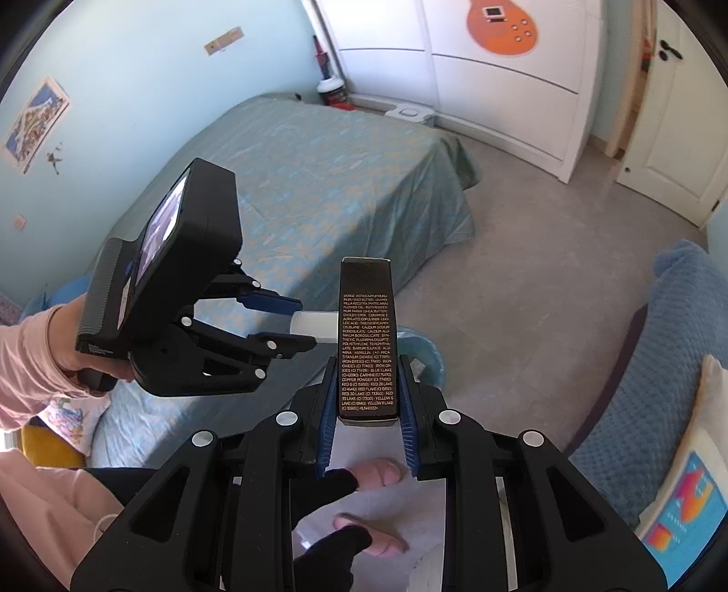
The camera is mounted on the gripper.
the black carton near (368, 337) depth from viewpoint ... 4.5 in
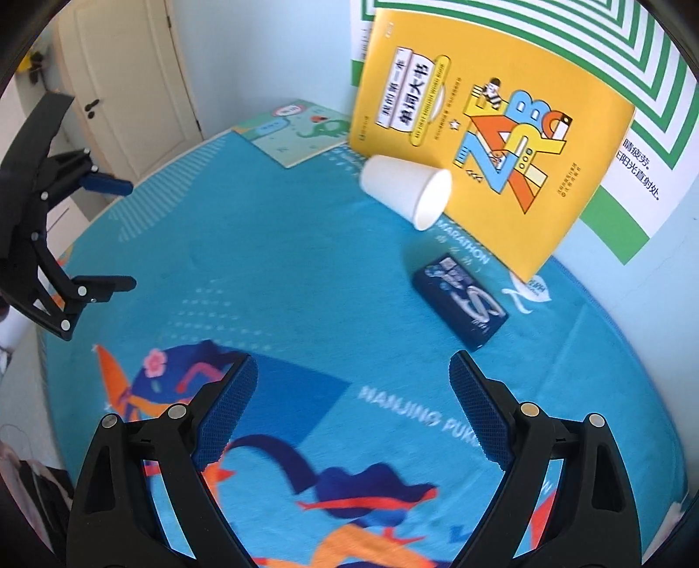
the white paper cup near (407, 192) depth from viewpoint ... 10.1 in
